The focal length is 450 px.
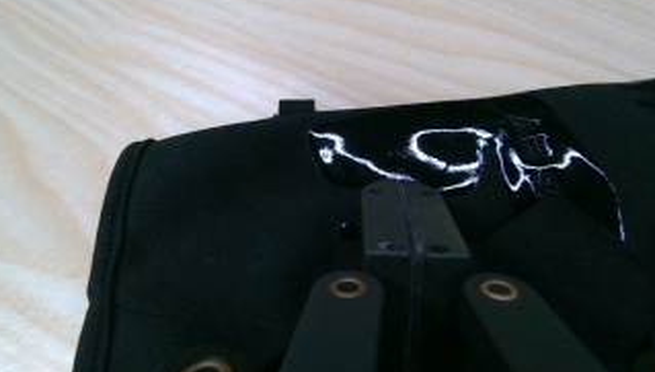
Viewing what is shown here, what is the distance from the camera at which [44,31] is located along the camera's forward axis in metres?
0.163

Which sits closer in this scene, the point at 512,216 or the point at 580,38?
the point at 512,216

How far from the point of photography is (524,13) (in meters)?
0.151

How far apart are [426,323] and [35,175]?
0.411 ft

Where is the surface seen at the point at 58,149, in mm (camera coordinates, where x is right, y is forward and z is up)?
(-83, 142, 11)

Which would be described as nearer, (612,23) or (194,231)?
(194,231)

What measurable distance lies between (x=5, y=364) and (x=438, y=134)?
0.122 meters

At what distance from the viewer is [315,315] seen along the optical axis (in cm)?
6.3

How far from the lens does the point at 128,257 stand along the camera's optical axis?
0.095 metres

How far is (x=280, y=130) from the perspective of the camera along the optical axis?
0.350ft

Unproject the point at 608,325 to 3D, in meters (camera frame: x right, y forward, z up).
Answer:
(0.055, 0.084, -0.027)

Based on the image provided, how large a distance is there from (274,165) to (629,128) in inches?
3.30

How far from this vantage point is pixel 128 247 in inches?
3.79

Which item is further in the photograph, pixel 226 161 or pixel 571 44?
pixel 571 44

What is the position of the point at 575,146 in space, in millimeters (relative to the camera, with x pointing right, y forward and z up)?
(57, 99, 9)

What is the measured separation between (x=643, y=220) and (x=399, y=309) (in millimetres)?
58

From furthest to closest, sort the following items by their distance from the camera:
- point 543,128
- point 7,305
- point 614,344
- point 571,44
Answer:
point 571,44, point 7,305, point 543,128, point 614,344

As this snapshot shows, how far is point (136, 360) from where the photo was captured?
0.287 ft

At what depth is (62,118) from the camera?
0.482 ft

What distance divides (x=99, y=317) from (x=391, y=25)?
12.3 centimetres

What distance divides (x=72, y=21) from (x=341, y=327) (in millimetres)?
160

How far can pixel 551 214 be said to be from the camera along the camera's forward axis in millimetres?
95

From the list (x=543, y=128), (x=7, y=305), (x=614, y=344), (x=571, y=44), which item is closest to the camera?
(x=614, y=344)
